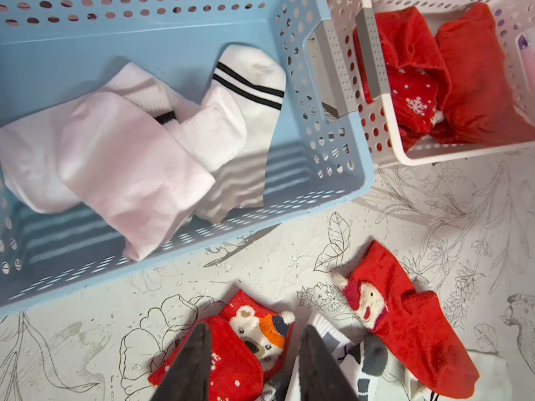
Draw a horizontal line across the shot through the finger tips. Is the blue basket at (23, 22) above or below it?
above
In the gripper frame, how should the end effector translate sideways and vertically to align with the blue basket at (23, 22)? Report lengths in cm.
19.0 centimeters left; 9.2 centimeters up
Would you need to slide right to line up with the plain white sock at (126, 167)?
nope
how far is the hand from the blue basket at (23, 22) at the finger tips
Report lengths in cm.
29.0 centimeters
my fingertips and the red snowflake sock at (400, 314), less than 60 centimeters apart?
yep
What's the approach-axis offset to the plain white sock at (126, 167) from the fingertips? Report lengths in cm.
13.3 centimeters
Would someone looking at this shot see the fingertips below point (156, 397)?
nope
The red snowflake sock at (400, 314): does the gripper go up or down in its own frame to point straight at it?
down
